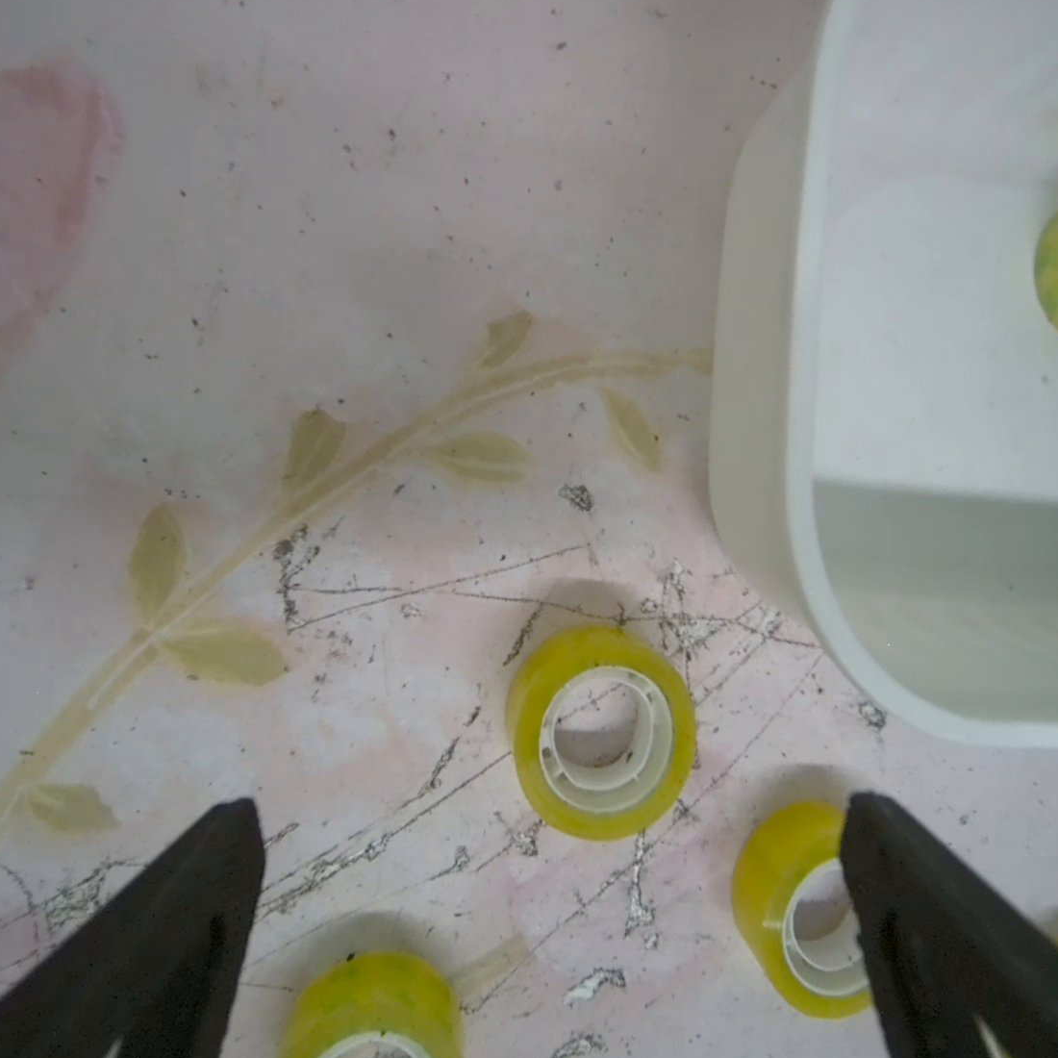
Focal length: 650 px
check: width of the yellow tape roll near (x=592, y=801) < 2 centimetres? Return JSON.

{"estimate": false}

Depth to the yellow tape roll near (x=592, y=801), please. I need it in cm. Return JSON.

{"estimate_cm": 16.8}

